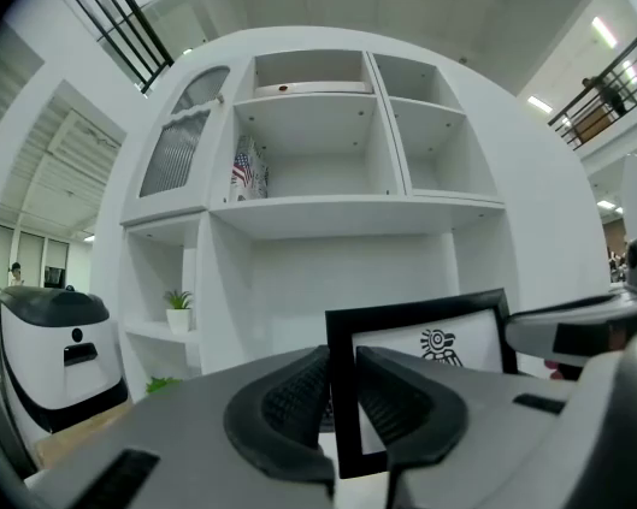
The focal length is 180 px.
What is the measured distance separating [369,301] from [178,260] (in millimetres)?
663

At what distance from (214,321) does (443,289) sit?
0.689 metres

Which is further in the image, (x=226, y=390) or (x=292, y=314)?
(x=292, y=314)

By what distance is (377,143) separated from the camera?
0.432 m

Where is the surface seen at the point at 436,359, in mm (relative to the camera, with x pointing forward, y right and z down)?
(106, 86, 79)

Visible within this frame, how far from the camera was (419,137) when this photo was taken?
1.655ft

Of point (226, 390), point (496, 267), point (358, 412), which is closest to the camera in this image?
point (226, 390)

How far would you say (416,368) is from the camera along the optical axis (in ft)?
0.213

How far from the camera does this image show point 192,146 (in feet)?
1.239

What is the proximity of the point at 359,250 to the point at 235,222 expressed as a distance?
38.6cm

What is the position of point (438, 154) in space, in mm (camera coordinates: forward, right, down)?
(547, 445, -386)

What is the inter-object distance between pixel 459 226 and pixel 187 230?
0.770m

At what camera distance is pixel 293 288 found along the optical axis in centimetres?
60.2

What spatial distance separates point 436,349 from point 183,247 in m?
0.726

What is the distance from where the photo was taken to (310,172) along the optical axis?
61.4 cm

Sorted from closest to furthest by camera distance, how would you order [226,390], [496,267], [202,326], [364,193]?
[226,390] → [202,326] → [496,267] → [364,193]

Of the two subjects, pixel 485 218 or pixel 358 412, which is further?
pixel 485 218

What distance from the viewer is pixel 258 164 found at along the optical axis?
0.533 meters

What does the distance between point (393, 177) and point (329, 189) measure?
0.282 m

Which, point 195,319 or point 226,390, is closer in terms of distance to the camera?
point 226,390

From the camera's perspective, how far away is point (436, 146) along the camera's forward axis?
52.6 cm

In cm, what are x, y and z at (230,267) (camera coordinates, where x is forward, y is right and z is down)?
(42.9, -21.5, 3.2)

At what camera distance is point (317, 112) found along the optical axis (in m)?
0.446
